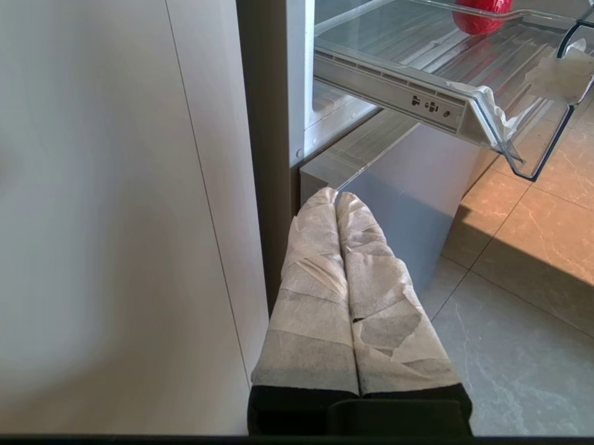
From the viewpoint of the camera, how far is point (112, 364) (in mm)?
420

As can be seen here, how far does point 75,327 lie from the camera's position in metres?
0.36

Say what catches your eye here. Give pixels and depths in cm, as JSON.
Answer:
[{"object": "floor", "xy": [553, 308], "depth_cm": 122.4}]

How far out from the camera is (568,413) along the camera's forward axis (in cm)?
101.7

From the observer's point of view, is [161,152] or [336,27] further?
[336,27]

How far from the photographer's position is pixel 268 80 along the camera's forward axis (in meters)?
0.40

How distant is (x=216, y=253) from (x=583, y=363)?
1.14 meters

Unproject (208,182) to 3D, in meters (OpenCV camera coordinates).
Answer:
(-0.088, -0.039, 0.398)

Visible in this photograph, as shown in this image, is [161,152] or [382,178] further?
[382,178]

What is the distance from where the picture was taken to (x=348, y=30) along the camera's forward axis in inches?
20.72

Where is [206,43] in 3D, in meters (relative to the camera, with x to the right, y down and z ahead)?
(-0.072, -0.140, 0.318)

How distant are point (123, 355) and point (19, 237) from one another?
19.6 cm

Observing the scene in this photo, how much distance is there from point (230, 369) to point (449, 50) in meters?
0.59

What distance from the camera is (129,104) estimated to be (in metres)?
0.29

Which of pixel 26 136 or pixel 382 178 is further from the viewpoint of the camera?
pixel 382 178

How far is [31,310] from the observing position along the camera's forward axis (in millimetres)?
317

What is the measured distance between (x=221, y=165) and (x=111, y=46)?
0.511ft

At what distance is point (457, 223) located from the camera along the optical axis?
145.8cm
